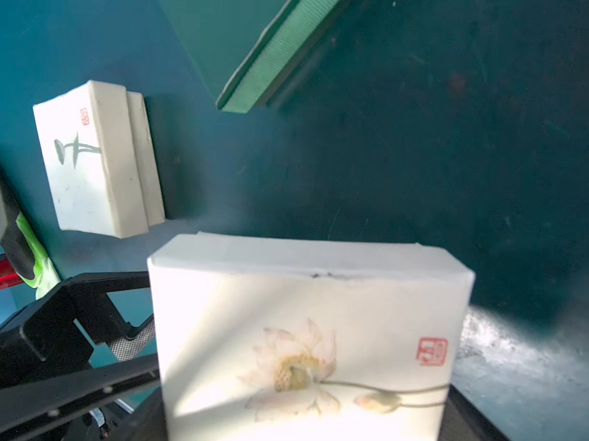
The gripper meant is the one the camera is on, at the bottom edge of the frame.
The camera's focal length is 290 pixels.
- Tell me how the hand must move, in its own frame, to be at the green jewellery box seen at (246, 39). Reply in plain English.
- Estimate: 1.9 cm to the left, 10.5 cm up and 6.5 cm forward.
